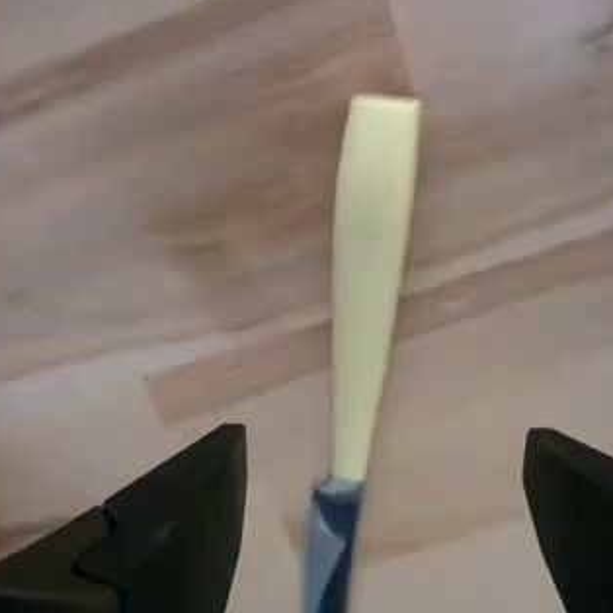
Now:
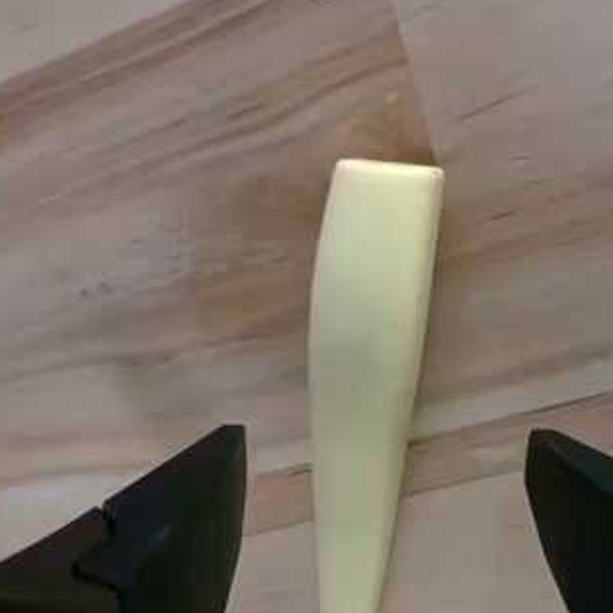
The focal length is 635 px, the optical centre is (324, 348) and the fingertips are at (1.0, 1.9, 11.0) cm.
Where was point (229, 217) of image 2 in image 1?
[271, 141]
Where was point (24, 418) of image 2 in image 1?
[102, 302]
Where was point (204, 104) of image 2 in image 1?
[255, 58]
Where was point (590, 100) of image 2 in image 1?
[510, 59]
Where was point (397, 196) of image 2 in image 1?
[395, 119]
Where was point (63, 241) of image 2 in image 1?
[144, 159]
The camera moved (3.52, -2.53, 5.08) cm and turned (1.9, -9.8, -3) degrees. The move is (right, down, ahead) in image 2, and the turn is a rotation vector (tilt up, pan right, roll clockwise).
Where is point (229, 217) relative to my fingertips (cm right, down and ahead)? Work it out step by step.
Same point in image 1: (271, 141)
Lens distortion: small
Without the rotation = (271, 141) rotated by (-1.9, 9.8, 3) degrees = (390, 164)
Disparity in x = 390 − 229 = 161 px
Pixels from centre = 390 − 324 = 66 px
Depth = (focal length × move right − pixels from centre × move ahead) / disparity = (635 × 3.52 − 66 × 5.08) / 161 = (2235.2 − 335.28) / 161 = 1899.92 / 161 = 11.8 cm
Right of the camera = (x − centre x) × depth / focal length = (229 − 324) × 11.8 / 635 = -1.8 cm
Down from the camera = (y − centre y) × depth / focal length = (217 − 348) × 11.8 / 635 = -2.4 cm
From the fingertips = (right, down, depth) − fingertips = (-1.8, -2.4, 11.8) − (1.0, 1.9, 11.0) = (-2.8, -4.3, 0.8) cm
Between the fingers? no
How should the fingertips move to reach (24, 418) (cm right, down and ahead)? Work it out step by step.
Same point in image 1: (102, 302)
Lens distortion: small
Without the rotation = (102, 302) rotated by (-1.9, 9.8, 3) degrees = (220, 316)
Disparity in x = 220 − 24 = 196 px
Pixels from centre = 220 − 324 = -104 px
Depth = (focal length × move right − pixels from centre × move ahead) / disparity = (635 × 3.52 − (-104) × 5.08) / 196 = (2235.2 − (-528.32)) / 196 = 2763.52 / 196 = 14.1 cm
Right of the camera = (x − centre x) × depth / focal length = (24 − 324) × 14.1 / 635 = -6.7 cm
Down from the camera = (y − centre y) × depth / focal length = (418 − 348) × 14.1 / 635 = 1.6 cm
From the fingertips = (right, down, depth) − fingertips = (-6.7, 1.6, 14.1) − (1.0, 1.9, 11.0) = (-7.7, -0.3, 3.1) cm
Between the fingers? no
